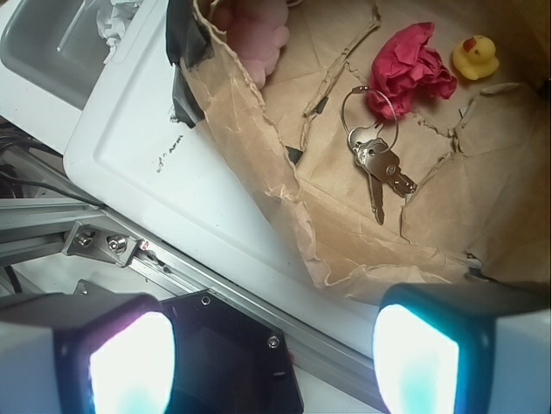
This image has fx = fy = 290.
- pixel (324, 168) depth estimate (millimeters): 215
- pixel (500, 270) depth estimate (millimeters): 161
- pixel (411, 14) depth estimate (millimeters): 201
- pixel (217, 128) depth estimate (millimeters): 116
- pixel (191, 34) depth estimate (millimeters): 98
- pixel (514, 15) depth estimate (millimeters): 173
